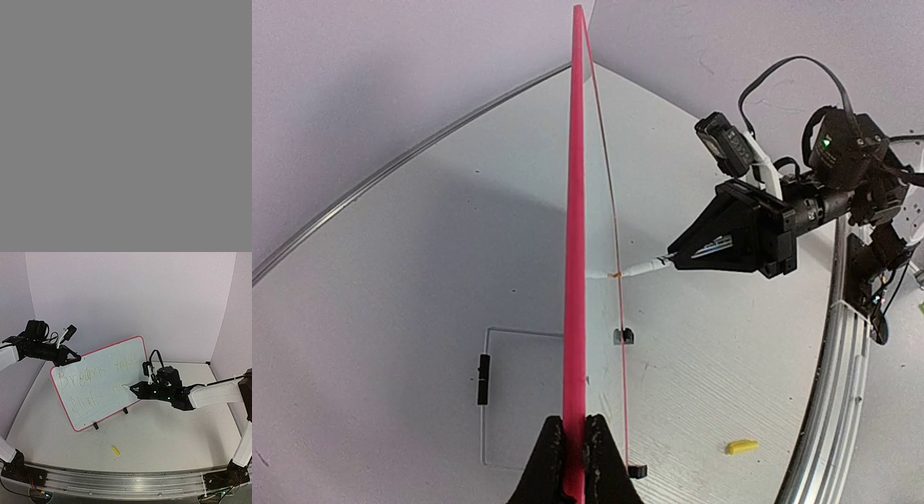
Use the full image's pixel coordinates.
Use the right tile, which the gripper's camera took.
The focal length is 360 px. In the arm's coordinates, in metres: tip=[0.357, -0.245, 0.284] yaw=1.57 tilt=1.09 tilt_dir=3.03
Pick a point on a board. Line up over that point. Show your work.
Board: pixel (576, 242)
Where the gripper would land: (523, 459)
Offset right in the picture: about -0.005 m (as if seen from straight overhead; perspective puts the point's pixel right of the landing spot)
Offset up in the picture: about 0.052 m
Picture right, in the arm's axes = (cos(yaw), sin(yaw)) = (cos(1.57), sin(1.57)) = (0.001, 1.000)
Picture up, in the arm's axes = (-sin(yaw), cos(yaw)) = (-1.000, 0.001)
Move = offset right * picture right + offset up * picture up = -0.005 * (0.001, 1.000) + 0.052 * (-1.000, 0.001) = (-0.052, -0.005) m
Goal = tip + move = (0.357, -0.245) + (-0.052, -0.005) = (0.305, -0.250) m
Distance to move = sqrt((-0.052)^2 + (-0.005)^2) = 0.052 m
Lined up before the move (within 0.02 m)? 0.052 >= 0.02, so no
